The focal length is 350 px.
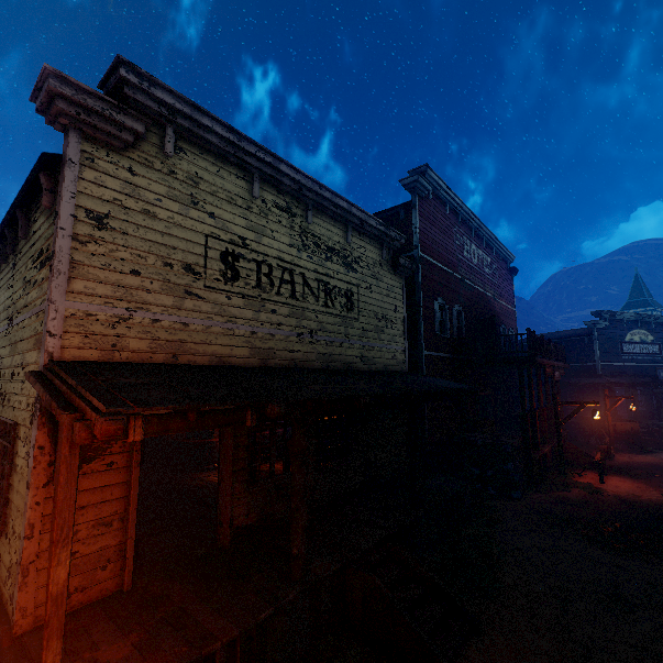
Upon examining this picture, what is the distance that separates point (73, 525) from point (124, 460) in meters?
2.16

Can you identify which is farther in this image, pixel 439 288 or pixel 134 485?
pixel 439 288

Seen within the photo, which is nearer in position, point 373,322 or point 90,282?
point 90,282

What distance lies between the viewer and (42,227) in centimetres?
562

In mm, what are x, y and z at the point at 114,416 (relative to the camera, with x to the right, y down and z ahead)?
(-1911, 744, 3081)

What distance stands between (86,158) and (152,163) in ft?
3.33

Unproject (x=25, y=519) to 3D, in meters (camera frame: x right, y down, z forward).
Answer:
(-3.79, 2.33, 4.32)

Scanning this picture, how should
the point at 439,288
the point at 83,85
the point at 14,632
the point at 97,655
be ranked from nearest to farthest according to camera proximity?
the point at 97,655
the point at 14,632
the point at 83,85
the point at 439,288

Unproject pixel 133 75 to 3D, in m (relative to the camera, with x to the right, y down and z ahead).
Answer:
(-3.14, -4.07, 5.52)

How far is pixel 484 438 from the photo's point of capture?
43.0 ft

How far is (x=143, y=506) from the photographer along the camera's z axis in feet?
27.4

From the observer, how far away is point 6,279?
7.47 m

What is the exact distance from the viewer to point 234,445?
6.68 meters

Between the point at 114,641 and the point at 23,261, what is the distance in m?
6.22

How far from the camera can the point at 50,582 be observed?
3.03 m

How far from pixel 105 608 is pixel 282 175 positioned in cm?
823

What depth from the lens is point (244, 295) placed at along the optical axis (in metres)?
7.19

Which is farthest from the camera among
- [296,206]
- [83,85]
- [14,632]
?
[296,206]

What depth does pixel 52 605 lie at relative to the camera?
302 cm

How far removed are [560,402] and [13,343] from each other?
17.4 meters

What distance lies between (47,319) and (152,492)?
6707 mm

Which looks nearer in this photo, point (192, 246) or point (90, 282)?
point (90, 282)

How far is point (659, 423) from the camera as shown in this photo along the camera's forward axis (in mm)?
24084
